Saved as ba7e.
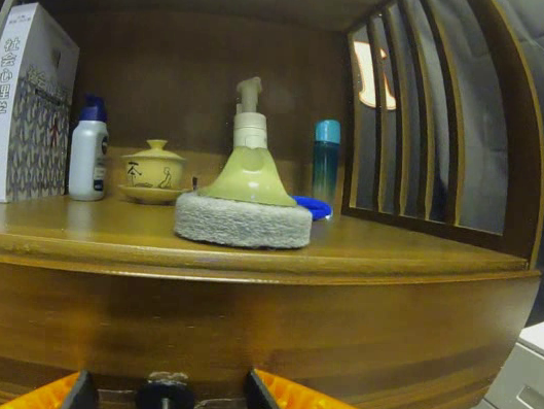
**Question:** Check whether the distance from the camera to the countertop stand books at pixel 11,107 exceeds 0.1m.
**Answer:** Yes.

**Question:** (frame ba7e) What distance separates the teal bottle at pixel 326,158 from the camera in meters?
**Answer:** 0.432

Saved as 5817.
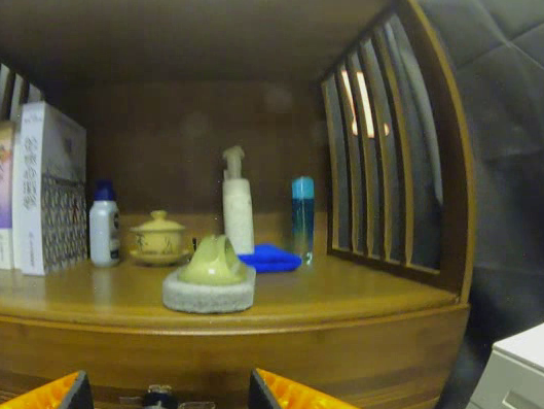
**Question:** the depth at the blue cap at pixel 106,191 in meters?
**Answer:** 0.420

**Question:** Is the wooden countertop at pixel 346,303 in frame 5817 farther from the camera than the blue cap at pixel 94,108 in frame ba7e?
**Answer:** No.

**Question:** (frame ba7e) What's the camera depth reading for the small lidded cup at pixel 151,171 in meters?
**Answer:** 0.343

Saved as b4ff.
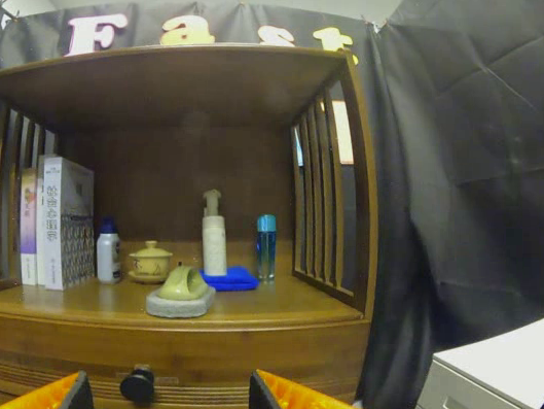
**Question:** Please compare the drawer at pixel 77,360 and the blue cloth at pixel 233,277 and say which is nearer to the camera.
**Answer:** drawer

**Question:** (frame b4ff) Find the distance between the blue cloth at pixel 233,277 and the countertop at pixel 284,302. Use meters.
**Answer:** 0.125

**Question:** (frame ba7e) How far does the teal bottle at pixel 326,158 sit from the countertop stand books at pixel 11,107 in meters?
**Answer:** 0.364

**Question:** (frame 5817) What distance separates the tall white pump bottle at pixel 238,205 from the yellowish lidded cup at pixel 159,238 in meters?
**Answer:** 0.128

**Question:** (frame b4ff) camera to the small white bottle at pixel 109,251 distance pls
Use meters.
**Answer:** 0.532

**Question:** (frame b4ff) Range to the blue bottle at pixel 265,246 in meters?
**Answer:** 0.624

